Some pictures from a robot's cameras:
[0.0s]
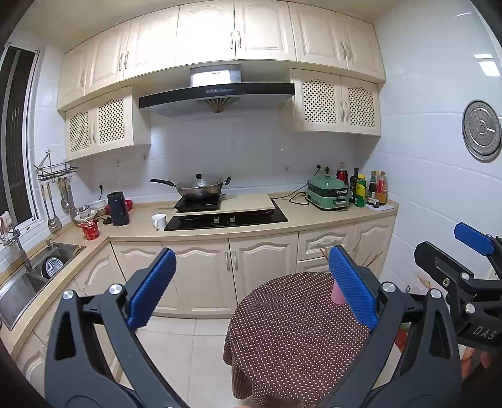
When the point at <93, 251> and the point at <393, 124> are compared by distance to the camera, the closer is the point at <93, 251>.
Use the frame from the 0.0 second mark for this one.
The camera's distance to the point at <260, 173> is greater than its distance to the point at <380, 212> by 42.5 cm.
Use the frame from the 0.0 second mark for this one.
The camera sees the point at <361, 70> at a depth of 98.0 cm.
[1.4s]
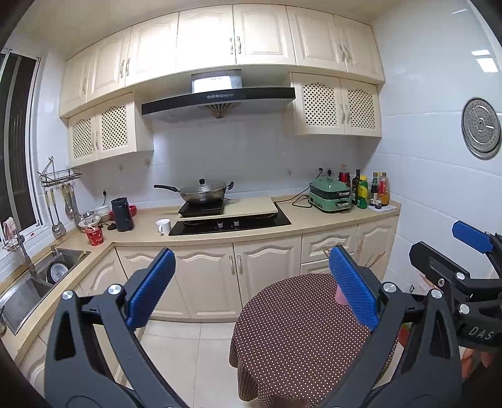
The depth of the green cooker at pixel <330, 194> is 119.5 cm.
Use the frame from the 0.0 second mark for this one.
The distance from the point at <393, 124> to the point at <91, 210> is 240.8 cm.
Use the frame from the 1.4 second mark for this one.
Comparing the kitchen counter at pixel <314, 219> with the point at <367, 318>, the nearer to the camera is the point at <367, 318>.
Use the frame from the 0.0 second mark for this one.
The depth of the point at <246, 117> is 141.8 cm.
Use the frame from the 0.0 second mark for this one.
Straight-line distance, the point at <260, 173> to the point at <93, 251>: 131.9 cm.
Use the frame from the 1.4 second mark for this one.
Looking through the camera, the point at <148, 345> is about 92.5 cm away.
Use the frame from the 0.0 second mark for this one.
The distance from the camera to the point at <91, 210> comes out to 115.5 cm.
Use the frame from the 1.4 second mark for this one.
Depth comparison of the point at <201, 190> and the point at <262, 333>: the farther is the point at <201, 190>.
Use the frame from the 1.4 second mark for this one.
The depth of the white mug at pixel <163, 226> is 107.1 cm.
